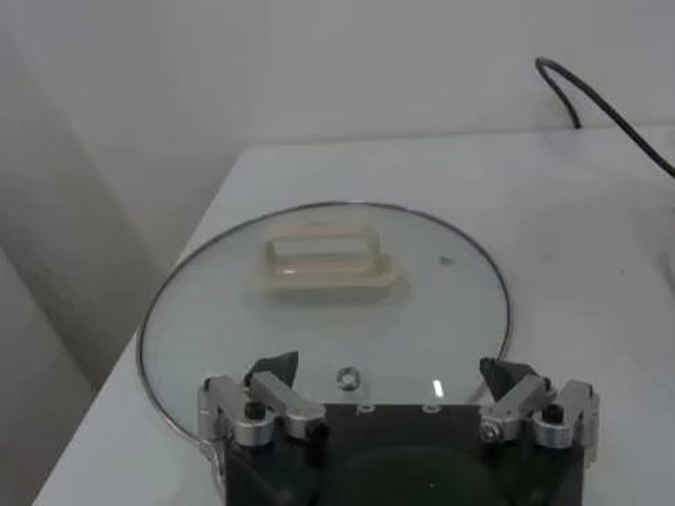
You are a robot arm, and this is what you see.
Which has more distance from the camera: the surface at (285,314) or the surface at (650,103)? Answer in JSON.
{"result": "surface at (650,103)"}

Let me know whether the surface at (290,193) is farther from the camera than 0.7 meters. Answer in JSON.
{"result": false}

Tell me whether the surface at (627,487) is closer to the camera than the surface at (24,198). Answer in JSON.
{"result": true}

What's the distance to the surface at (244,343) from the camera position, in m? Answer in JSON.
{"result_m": 0.326}

